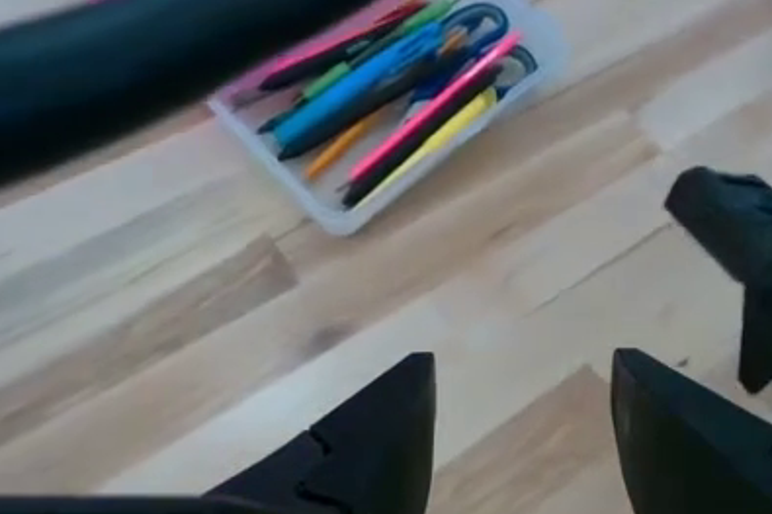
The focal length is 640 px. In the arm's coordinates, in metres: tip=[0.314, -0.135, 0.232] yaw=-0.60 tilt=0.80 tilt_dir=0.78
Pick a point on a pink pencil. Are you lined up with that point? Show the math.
Pink pencil: at (511, 40)
Going straight down, the gripper lands at: (405, 504)
Offset right in the image ≈ 0.058 m
Offset up in the image ≈ 0.298 m
Image right, in the arm's axes = (cos(yaw), sin(yaw)) = (cos(-0.60), sin(-0.60)) = (0.825, -0.565)
Image up, in the arm's axes = (-sin(yaw), cos(yaw)) = (0.565, 0.825)
Move = offset right × image right + offset up × image up = 0.058 × (0.825, -0.565) + 0.298 × (0.565, 0.825) = (0.216, 0.213) m
Goal = tip + move = (0.314, -0.135) + (0.216, 0.213) = (0.530, 0.078) m
Length of the move = √(0.216² + 0.213²) = 0.303 m
Lined up (within 0.02 m)? 0.303 ≥ 0.02, so no
